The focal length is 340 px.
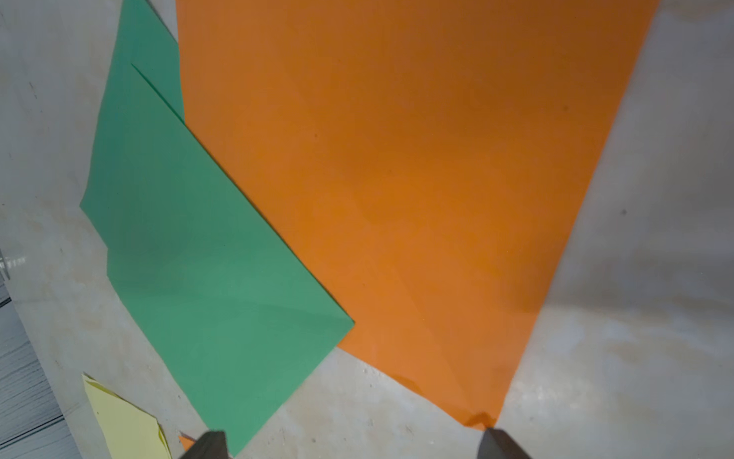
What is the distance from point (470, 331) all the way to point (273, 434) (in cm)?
17.3

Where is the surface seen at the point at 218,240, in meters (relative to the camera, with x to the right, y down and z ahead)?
(-0.091, 0.007, 0.202)

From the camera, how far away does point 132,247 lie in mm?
262

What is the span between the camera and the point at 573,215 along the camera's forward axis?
4.17 inches

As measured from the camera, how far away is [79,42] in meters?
0.221

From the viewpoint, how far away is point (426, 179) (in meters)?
0.126

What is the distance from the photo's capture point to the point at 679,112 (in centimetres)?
8.9

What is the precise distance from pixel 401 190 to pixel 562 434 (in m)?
0.105

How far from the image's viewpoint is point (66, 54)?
0.233 m

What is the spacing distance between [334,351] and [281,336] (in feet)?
0.126

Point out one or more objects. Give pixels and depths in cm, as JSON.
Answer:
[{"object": "stray orange sheet", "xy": [401, 136], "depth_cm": 12.7}]

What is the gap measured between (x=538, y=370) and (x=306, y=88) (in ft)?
0.450

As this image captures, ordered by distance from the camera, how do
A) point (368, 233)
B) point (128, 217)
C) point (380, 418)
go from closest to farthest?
point (368, 233) < point (380, 418) < point (128, 217)

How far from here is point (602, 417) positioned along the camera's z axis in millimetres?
117

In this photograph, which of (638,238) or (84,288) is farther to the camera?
(84,288)

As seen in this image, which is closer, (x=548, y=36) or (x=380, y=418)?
(x=548, y=36)

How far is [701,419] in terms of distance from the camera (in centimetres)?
10.2

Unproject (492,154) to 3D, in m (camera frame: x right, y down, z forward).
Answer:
(0.041, -0.023, 0.113)
